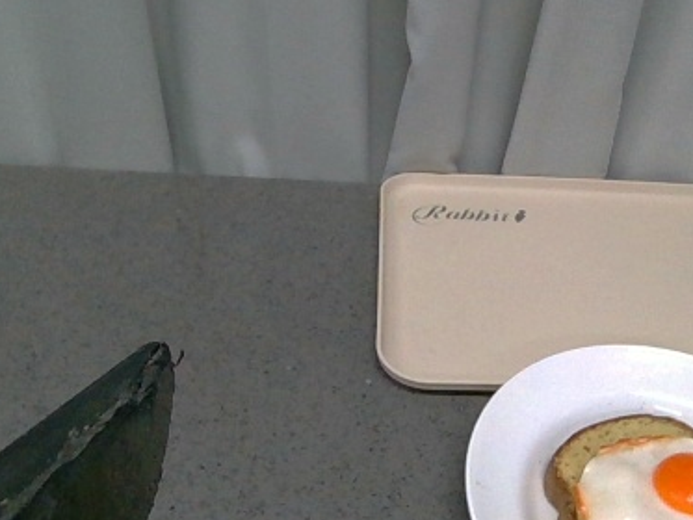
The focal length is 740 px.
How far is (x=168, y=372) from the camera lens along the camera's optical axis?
0.100 m

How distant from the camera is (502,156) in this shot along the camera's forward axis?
2.221 ft

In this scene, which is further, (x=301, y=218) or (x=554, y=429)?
(x=301, y=218)

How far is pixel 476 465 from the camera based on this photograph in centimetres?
38.9

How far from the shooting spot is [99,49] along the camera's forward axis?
25.18 inches

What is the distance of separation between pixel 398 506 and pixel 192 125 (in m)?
0.411

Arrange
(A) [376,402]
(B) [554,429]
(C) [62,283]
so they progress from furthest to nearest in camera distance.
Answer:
(C) [62,283]
(A) [376,402]
(B) [554,429]

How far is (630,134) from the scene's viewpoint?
0.659 meters

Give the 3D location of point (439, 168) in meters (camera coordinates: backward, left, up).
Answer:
(-0.675, -0.086, 0.084)

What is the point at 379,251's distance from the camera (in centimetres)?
60.4

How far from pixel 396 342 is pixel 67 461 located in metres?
0.441

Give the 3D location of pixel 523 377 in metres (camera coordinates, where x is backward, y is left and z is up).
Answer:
(-0.440, -0.106, -0.070)

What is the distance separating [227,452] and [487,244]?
0.288m

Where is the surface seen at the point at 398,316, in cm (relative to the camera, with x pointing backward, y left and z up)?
(-53.5, -3.8, -4.0)

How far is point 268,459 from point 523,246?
11.61 inches

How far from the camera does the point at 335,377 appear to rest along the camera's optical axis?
19.13 inches

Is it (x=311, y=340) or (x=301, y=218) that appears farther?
(x=301, y=218)

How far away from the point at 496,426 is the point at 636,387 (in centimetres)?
10.3

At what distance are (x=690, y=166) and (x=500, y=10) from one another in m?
0.240

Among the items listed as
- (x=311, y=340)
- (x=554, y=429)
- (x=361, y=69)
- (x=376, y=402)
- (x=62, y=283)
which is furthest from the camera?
(x=361, y=69)

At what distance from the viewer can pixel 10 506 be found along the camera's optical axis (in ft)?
0.232

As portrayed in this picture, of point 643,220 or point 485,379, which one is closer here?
point 485,379

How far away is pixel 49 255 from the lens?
59.7 cm
